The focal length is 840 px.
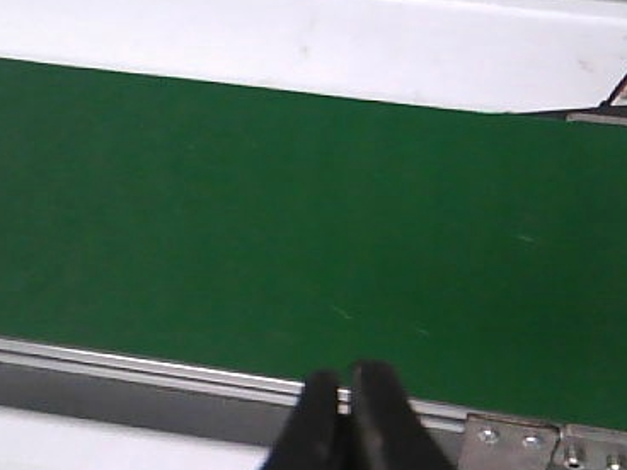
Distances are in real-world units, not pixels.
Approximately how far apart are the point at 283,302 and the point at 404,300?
0.048 metres

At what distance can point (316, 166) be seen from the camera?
0.370 m

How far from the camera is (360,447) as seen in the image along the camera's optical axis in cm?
9.1

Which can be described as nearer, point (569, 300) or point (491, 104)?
point (569, 300)

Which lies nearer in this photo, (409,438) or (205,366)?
(409,438)

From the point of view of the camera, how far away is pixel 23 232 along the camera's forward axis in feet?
1.169

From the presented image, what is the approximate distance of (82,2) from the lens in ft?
1.793

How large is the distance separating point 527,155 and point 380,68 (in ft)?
0.518

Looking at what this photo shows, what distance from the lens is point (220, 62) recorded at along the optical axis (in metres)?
0.511

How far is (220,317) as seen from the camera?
33.0cm

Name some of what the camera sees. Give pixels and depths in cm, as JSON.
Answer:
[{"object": "green conveyor belt", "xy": [264, 225], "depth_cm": 35.3}]

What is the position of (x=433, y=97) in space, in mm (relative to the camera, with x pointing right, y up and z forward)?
(70, 80, 486)

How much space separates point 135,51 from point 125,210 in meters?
0.191

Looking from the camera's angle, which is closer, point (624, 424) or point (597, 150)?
point (624, 424)

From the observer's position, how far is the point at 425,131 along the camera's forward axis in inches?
14.91

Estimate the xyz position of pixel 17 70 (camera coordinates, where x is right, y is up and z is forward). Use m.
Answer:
(-0.142, 0.080, 0.410)

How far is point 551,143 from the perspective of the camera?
372 millimetres

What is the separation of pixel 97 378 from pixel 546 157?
0.210 metres
